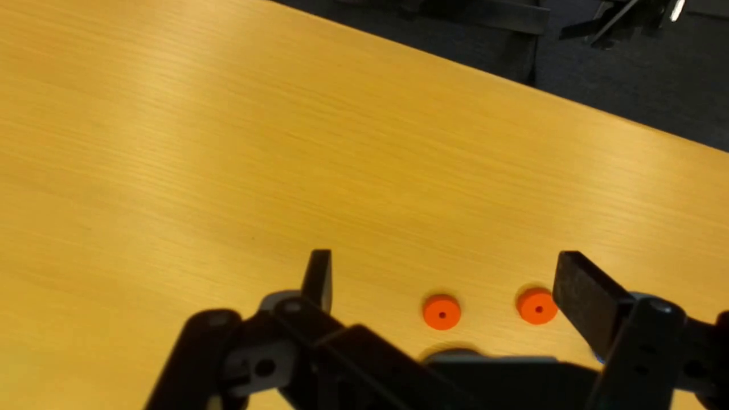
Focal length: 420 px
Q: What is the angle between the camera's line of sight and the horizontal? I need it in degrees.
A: 72
